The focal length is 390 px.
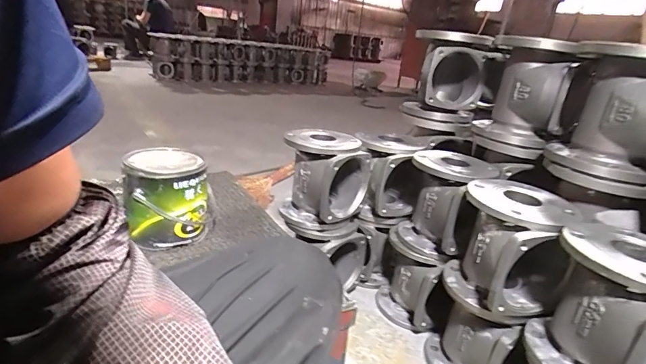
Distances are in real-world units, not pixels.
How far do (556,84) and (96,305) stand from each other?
878 mm

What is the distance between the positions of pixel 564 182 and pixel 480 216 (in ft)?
0.574

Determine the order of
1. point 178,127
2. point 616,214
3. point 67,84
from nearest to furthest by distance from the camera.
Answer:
point 67,84
point 616,214
point 178,127

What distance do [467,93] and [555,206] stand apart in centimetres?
49.8

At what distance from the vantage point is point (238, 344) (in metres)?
0.305

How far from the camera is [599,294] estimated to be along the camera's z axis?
20.51 inches

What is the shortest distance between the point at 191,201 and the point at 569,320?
663mm

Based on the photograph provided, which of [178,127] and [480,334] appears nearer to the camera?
[480,334]

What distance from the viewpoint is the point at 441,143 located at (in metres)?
1.017

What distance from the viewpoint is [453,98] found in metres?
1.101

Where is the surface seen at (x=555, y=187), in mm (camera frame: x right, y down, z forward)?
(440, 10, 743)

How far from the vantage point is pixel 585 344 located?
536 mm

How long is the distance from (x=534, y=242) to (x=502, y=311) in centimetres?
13.7

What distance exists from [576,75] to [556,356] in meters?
0.523

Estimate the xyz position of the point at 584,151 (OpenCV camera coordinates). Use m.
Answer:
(0.468, -0.054, 0.703)

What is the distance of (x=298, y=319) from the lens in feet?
1.075

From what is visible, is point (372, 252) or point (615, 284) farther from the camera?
point (372, 252)

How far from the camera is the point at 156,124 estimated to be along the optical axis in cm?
225.9

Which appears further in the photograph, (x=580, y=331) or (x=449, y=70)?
(x=449, y=70)

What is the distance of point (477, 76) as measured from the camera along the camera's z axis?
99.6 centimetres

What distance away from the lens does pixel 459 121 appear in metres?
1.021

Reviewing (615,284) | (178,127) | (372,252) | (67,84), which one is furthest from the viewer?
(178,127)

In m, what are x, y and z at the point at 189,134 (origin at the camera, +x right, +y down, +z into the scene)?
(-0.760, -0.271, 2.238)
